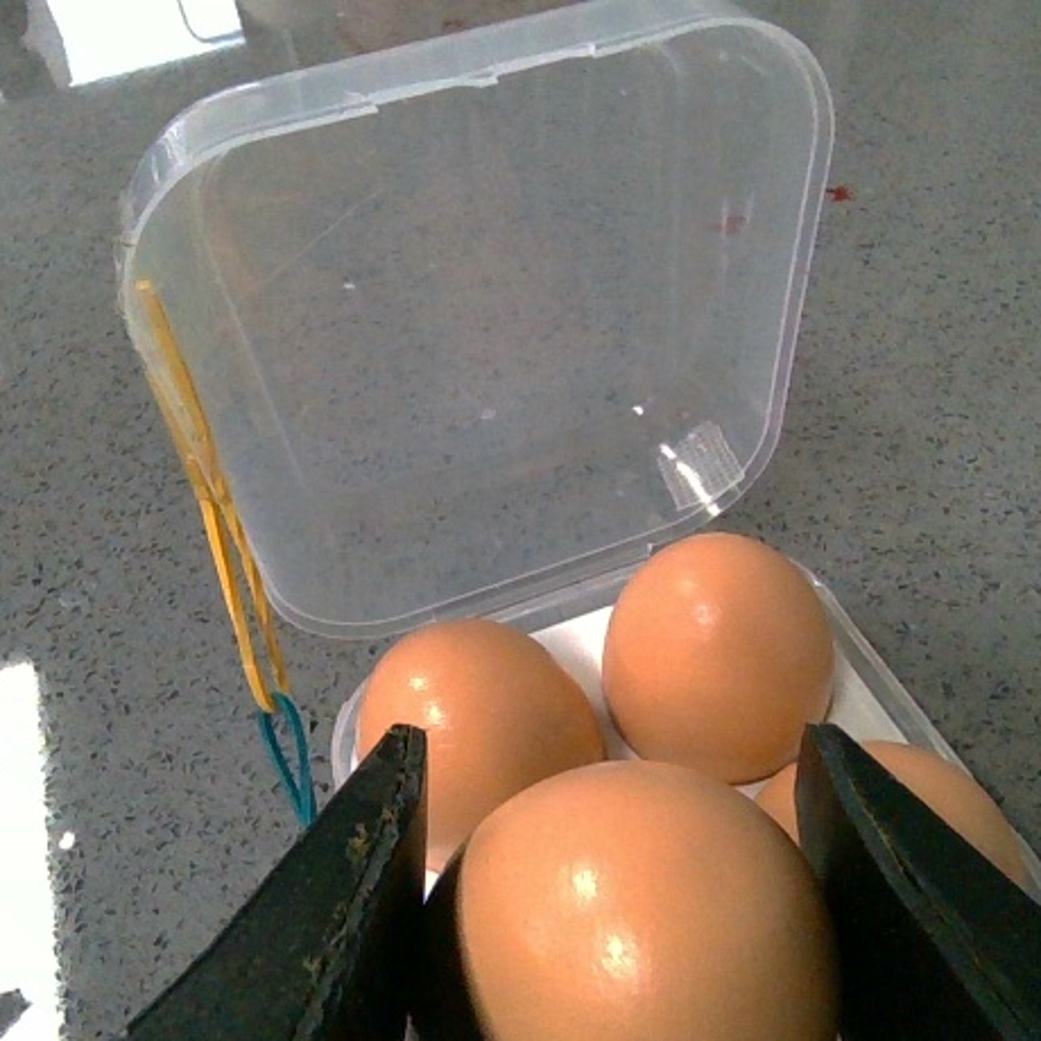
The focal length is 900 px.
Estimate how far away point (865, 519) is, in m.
0.242
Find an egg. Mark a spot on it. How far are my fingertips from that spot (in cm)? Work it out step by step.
Where the fingertips would meet: at (590, 756), depth ≈ 10.0 cm
Egg: at (716, 646), depth ≈ 15.1 cm
Forward = object depth - fingertip depth = 15.1 - 10.0 = 5.1 cm
Right of the fingertips ≈ 2.5 cm
Down from the fingertips ≈ -0.7 cm
Total distance = sqrt(forward^2 + right^2 + down^2) = sqrt(5.1^2 + 2.5^2 + (-0.7)^2) = 5.7 cm
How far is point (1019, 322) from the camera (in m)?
0.293
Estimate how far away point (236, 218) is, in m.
0.116
